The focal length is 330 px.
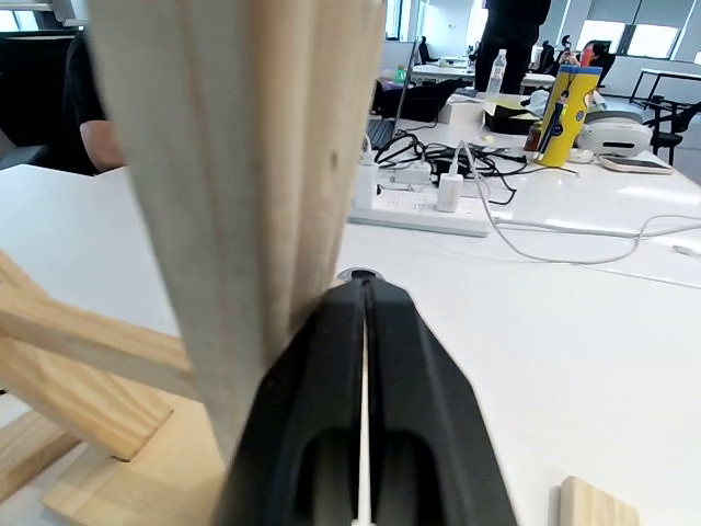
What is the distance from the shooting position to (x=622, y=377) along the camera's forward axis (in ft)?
0.909

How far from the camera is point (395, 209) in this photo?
19.37 inches

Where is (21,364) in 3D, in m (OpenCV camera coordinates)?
(-0.150, 0.039, 0.147)

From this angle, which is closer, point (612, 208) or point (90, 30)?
point (90, 30)

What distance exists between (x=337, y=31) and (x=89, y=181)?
0.735 metres

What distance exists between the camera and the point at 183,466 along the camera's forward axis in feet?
0.623

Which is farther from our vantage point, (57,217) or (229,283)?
(57,217)

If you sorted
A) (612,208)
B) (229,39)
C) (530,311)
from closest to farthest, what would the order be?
(229,39) < (530,311) < (612,208)

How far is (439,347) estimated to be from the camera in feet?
0.231

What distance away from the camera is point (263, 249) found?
6.6cm

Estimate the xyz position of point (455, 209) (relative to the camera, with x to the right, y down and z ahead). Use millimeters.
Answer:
(143, -100, 486)

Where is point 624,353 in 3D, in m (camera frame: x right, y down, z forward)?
(0.241, 0.068, 0.299)

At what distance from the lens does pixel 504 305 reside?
352mm

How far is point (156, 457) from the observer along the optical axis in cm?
19.3

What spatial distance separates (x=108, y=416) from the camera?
178 mm

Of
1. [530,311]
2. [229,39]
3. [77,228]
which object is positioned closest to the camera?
[229,39]

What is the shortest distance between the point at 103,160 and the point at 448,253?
28.81 inches

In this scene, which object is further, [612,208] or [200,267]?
[612,208]

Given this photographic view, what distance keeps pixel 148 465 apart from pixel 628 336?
1.315ft

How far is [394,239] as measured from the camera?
1.529ft

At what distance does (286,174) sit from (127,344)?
0.098 m

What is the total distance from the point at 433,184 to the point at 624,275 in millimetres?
362

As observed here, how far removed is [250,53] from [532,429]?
0.275 metres
